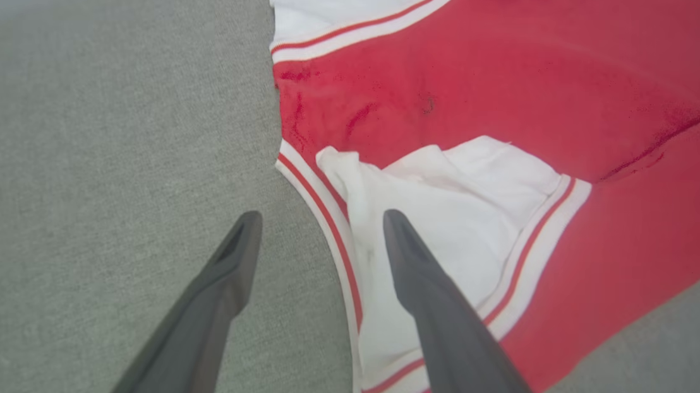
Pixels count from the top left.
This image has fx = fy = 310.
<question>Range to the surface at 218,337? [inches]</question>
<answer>3 inches, roughly.</answer>
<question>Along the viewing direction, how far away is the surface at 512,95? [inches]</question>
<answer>Roughly 8 inches.</answer>
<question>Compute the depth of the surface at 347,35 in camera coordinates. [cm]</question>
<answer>Depth: 21 centimeters.</answer>
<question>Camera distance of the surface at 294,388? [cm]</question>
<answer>Depth: 15 centimeters.</answer>
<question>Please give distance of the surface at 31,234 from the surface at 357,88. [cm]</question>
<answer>Estimated: 21 centimeters.</answer>
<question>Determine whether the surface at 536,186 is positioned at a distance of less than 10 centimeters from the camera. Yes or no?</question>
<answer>No.</answer>
